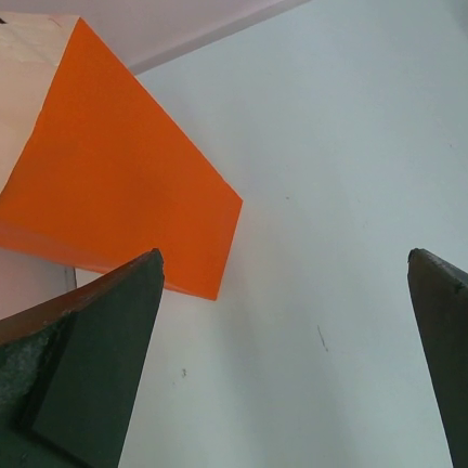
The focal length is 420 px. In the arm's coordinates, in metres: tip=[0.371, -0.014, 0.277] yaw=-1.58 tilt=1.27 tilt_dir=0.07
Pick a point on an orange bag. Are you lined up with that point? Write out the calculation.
Orange bag: at (66, 167)
Spot straight below the gripper: (355, 332)
Offset right in the picture ~ -0.121 m
Offset up in the picture ~ 0.063 m
Picture right, in the arm's axes = (cos(yaw), sin(yaw)) = (cos(-1.58), sin(-1.58)) = (-0.009, -1.000)
Picture up, in the arm's axes = (-sin(yaw), cos(yaw)) = (1.000, -0.009)
Move = offset right * picture right + offset up * picture up = -0.121 * (-0.009, -1.000) + 0.063 * (1.000, -0.009) = (0.064, 0.120) m
Target = tip + move = (0.371, -0.014) + (0.064, 0.120) = (0.435, 0.106) m
Length of the move = sqrt(0.064**2 + 0.120**2) = 0.136 m
Lined up (within 0.02 m)? 0.136 >= 0.02, so no
